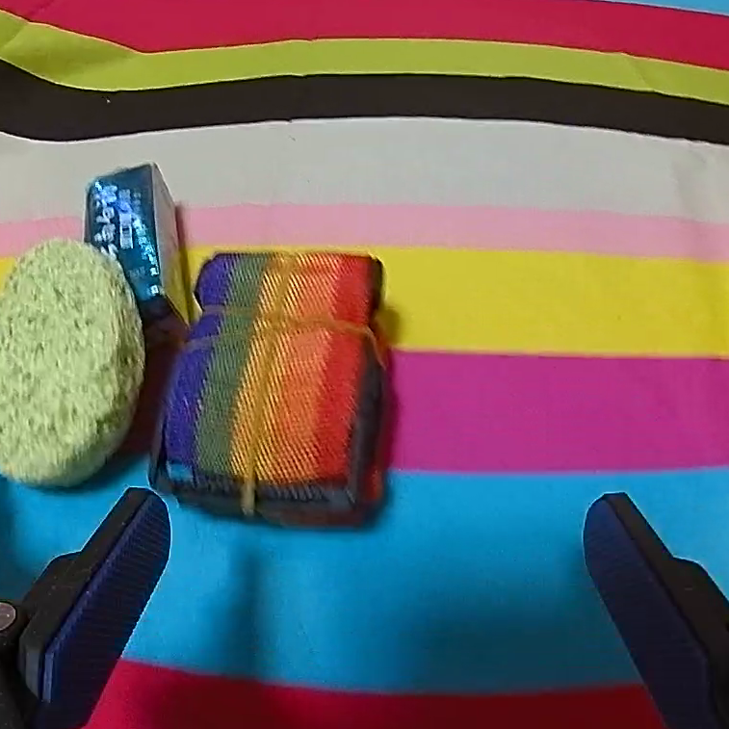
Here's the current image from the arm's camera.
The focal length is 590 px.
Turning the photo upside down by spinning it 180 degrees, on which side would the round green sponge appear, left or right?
right

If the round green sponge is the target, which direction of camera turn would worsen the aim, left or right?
right

